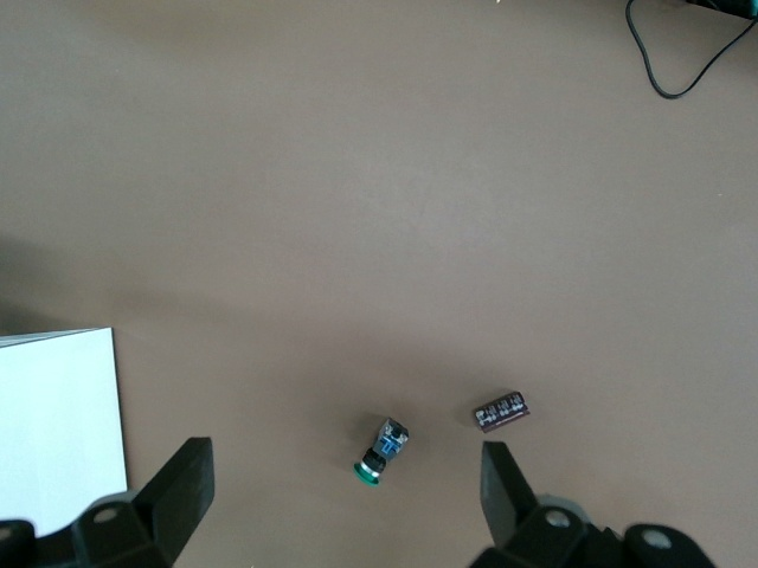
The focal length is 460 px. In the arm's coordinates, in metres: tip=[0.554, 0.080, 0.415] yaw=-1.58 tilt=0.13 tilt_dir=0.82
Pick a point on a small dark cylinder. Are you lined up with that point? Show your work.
Small dark cylinder: pixel (500, 412)
Spot straight below the gripper: (401, 322)
Error right in the image ≈ 0.120 m
Error up in the image ≈ -0.108 m
Image right, in the arm's axes = (cos(yaw), sin(yaw)) = (cos(-1.58), sin(-1.58)) = (-0.009, -1.000)
Image up, in the arm's axes = (-sin(yaw), cos(yaw)) = (1.000, -0.009)
Move = error right · image right + error up · image up = 0.120 · (-0.009, -1.000) + (-0.108) · (1.000, -0.009) = (-0.109, -0.119) m
Goal = tip + move = (0.554, 0.080) + (-0.109, -0.119) = (0.445, -0.039) m
Distance to move = √((-0.109)² + (-0.119)²) = 0.161 m
Lined up (within 0.02 m)? 0.161 ≥ 0.02, so no
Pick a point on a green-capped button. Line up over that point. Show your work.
Green-capped button: pixel (381, 450)
Spot straight below the gripper: (401, 322)
Error right in the image ≈ -0.024 m
Error up in the image ≈ -0.154 m
Image right, in the arm's axes = (cos(yaw), sin(yaw)) = (cos(-1.58), sin(-1.58)) = (-0.009, -1.000)
Image up, in the arm's axes = (-sin(yaw), cos(yaw)) = (1.000, -0.009)
Move = error right · image right + error up · image up = -0.024 · (-0.009, -1.000) + (-0.154) · (1.000, -0.009) = (-0.154, 0.025) m
Goal = tip + move = (0.554, 0.080) + (-0.154, 0.025) = (0.400, 0.105) m
Distance to move = √((-0.154)² + 0.025²) = 0.156 m
Lined up before the move (within 0.02 m)? 0.156 ≥ 0.02, so no
